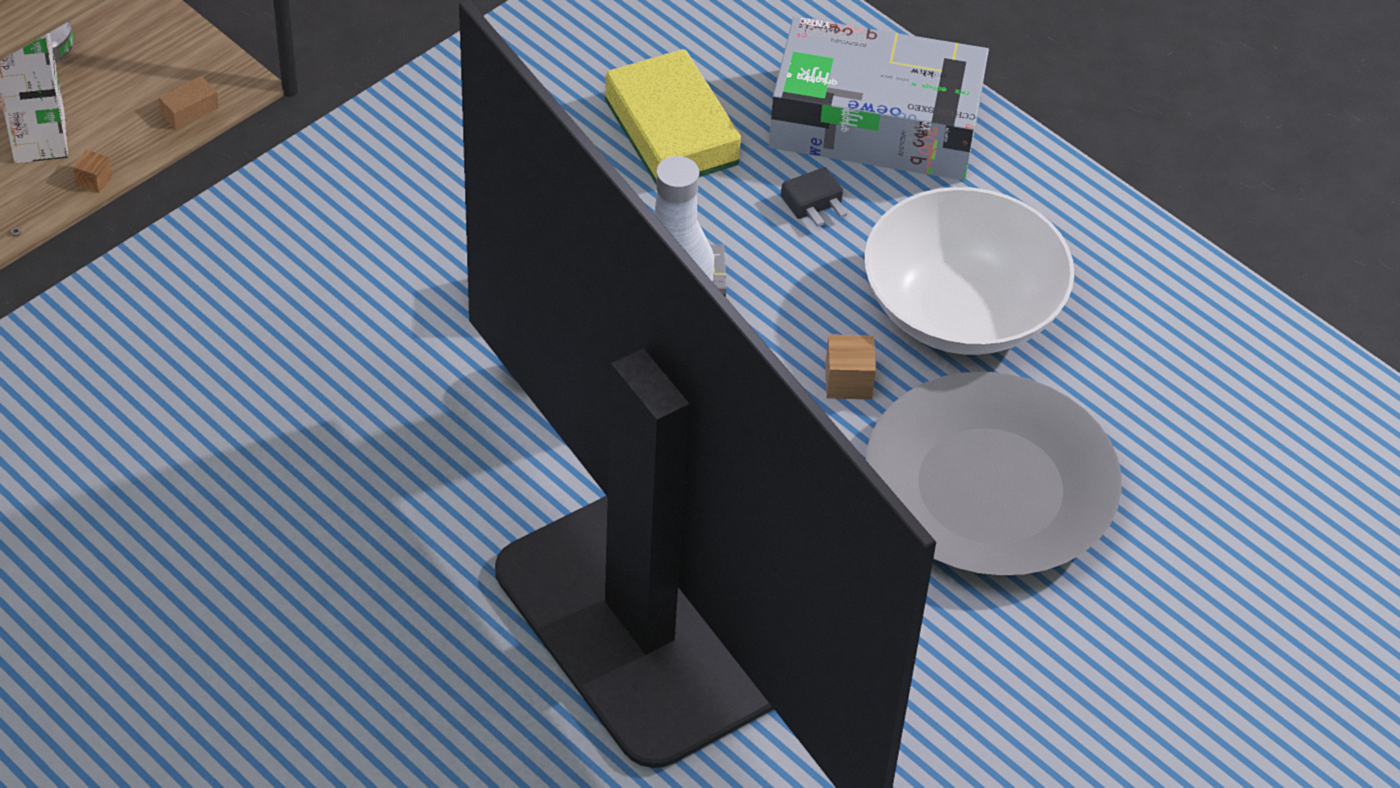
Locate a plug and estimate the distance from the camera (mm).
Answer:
[813,195], 2329 mm

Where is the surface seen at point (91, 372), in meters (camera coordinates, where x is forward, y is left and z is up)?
(2.205, 0.469, 0.017)

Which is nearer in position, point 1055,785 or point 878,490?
point 878,490

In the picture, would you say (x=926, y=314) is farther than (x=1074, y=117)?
No

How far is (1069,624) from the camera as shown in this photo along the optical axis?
2.093m

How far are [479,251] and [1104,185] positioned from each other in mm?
584

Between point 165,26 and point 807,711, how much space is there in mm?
1929

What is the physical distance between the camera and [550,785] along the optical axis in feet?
6.525

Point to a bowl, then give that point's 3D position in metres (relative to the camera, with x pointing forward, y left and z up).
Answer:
[968, 269], at (2.304, -0.216, 0.100)

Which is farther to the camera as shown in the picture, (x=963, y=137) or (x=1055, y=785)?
(x=963, y=137)

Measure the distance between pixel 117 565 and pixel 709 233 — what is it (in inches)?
21.81

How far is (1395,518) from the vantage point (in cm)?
216.8

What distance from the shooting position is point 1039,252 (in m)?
2.284

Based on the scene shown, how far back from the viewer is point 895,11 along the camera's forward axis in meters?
3.636

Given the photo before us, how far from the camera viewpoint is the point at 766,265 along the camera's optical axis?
230.4 centimetres

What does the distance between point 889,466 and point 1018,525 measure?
106 mm

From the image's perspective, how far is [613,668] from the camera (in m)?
2.041

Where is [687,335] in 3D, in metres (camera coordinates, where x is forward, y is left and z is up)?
(1.809, 0.008, 0.037)

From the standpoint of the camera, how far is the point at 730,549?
1898 mm
